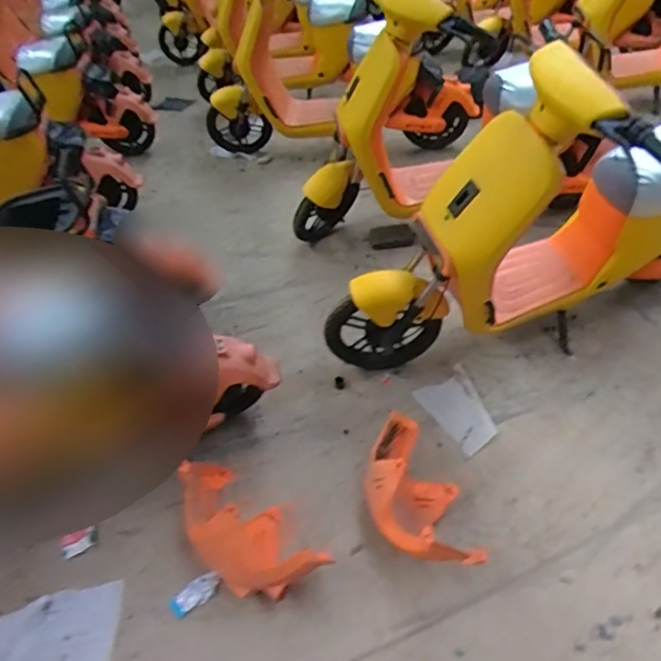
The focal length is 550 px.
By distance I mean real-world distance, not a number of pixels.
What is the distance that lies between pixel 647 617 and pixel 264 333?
1.35m

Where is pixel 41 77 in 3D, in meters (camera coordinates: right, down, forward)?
(-1.086, -0.950, 2.051)

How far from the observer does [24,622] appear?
4.195 feet

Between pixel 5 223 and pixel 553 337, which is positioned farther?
pixel 553 337

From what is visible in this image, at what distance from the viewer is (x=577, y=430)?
1.66 metres

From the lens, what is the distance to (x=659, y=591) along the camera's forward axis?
51.51 inches

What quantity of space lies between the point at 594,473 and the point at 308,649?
909 mm

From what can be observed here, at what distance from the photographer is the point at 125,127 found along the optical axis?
96.95 inches

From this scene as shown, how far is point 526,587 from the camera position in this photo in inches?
52.51

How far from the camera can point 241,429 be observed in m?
1.69

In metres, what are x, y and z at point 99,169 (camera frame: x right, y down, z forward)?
(-0.868, -0.605, 2.051)

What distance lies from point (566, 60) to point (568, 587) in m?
1.23

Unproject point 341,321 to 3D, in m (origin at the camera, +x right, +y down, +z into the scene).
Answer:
(0.035, -0.026, 1.675)

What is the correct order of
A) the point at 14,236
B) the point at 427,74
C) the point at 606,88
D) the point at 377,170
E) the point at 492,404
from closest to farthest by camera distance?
the point at 606,88
the point at 14,236
the point at 492,404
the point at 377,170
the point at 427,74

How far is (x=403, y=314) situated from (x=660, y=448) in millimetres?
836

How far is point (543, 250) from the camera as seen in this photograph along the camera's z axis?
1861 millimetres

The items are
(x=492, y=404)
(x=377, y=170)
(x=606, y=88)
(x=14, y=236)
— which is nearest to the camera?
(x=606, y=88)

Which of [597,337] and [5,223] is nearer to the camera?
[5,223]

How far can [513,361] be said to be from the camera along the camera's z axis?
6.145 ft

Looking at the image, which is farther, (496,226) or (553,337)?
(553,337)

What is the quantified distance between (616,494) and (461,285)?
71.1cm

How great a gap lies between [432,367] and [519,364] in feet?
1.00

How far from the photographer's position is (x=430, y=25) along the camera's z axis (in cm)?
180.6
